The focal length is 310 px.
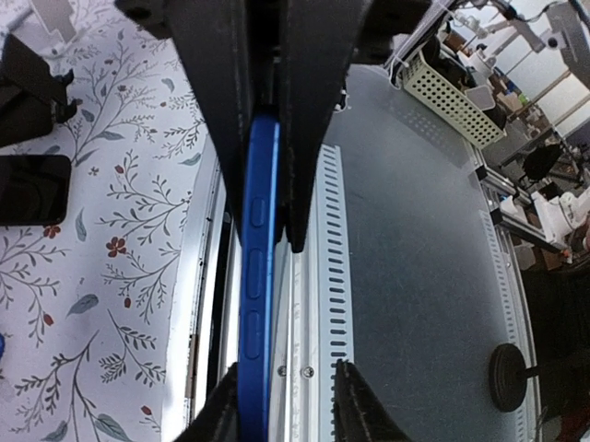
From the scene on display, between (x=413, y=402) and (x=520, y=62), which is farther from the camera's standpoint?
(x=520, y=62)

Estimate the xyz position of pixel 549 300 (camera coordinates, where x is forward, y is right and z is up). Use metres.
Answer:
(0.605, 0.668, -0.218)

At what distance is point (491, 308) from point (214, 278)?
0.433m

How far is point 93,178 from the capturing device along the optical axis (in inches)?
9.97

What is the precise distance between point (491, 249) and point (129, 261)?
568 mm

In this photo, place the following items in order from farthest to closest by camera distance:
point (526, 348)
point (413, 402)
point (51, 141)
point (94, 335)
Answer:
point (526, 348)
point (413, 402)
point (51, 141)
point (94, 335)

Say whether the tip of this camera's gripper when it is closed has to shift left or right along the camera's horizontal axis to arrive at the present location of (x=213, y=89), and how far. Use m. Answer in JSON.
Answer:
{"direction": "left", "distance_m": 0.020}

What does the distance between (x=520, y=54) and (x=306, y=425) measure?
499.3 centimetres

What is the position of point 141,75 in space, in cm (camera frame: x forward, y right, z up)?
(33.3, -18.7, 17.6)

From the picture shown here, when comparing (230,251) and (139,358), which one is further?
(230,251)

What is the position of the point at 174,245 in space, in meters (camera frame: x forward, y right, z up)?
(0.263, -0.103, -0.025)

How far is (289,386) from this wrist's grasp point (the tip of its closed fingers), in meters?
0.180

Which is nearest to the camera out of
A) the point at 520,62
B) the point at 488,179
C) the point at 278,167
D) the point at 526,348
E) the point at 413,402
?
the point at 278,167

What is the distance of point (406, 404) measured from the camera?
28.4 centimetres

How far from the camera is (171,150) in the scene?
0.999ft

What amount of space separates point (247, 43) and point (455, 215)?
19.87 inches

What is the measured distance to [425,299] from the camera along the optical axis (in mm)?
364

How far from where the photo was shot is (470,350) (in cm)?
36.2

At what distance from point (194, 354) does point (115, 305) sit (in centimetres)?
7.5

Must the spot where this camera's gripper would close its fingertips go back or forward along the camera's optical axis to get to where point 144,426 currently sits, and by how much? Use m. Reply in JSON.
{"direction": "forward", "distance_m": 0.089}

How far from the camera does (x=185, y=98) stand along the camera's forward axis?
34.6 cm

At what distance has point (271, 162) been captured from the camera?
7.5cm

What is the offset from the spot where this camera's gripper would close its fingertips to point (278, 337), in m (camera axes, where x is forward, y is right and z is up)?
(0.170, -0.012, -0.055)

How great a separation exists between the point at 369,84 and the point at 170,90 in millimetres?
380

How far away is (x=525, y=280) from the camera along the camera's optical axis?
0.622 meters

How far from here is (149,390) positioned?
0.199 m
